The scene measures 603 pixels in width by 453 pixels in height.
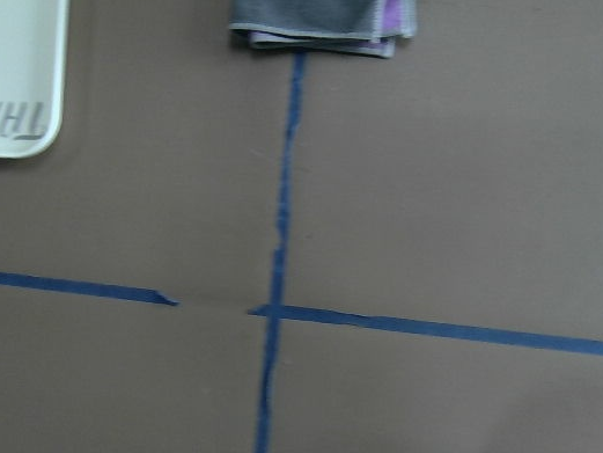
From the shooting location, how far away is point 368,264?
39.3 centimetres

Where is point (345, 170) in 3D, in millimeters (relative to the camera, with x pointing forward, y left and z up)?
(401, -33, 42)

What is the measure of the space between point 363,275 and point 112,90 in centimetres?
24.4

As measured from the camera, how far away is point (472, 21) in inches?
15.81

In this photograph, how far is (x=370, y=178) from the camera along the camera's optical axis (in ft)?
1.308

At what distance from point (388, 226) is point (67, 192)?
250 millimetres

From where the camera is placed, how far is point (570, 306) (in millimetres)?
376

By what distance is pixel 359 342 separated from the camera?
38.9 centimetres

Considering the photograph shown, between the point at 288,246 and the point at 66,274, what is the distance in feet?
0.573

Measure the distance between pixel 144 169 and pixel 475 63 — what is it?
263 millimetres

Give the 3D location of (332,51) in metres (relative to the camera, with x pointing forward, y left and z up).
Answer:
(0.410, -0.024, 0.133)

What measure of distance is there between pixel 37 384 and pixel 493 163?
15.03 inches

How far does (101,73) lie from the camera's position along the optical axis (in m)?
0.428

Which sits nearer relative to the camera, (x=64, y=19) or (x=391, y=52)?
(x=391, y=52)

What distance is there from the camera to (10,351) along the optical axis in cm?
41.4

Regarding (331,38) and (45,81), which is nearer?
(331,38)

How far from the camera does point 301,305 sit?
395 millimetres

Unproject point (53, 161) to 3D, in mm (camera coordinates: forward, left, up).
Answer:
(425, 196, 51)

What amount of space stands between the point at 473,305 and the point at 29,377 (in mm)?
340

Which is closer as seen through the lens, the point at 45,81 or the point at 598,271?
the point at 598,271

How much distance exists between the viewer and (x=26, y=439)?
1.333 ft
